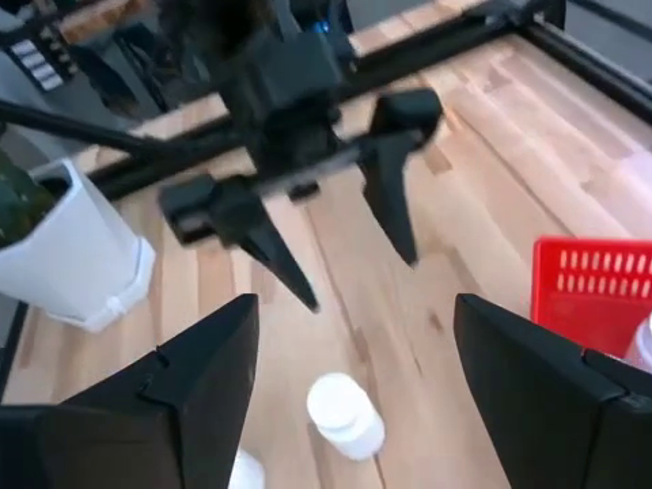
[request] If I'm looking through this camera, how far away is pixel x=546, y=298 in cm? Use a full sentence.
[reply] The depth of pixel x=546, y=298 is 35 centimeters.
[request] I'd like the distance from the camera to pixel x=639, y=30. [cm] Use a full sentence.
[reply] Looking through the camera, pixel x=639, y=30 is about 187 centimeters away.
[request] How far is pixel x=621, y=124 away from pixel x=546, y=298 in cm? Use a full sentence.
[reply] The real-world distance between pixel x=621, y=124 and pixel x=546, y=298 is approximately 23 centimeters.
